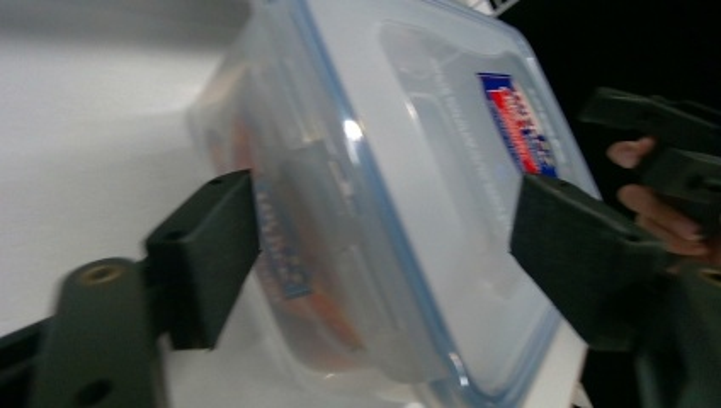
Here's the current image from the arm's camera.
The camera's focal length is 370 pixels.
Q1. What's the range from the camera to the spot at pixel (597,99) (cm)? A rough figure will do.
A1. 27

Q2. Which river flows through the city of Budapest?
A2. The Danube

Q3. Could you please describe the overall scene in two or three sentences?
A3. A clear plastic container with a translucent lid and a red and blue label rests at an angle on a pale surface. Dark gripper jaws are positioned on either side of it. Part of a person's hand is visible at the right, against a dark background.

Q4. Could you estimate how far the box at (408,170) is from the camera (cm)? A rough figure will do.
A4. 9

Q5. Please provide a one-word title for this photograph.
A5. Container

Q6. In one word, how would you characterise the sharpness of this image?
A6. Blurry

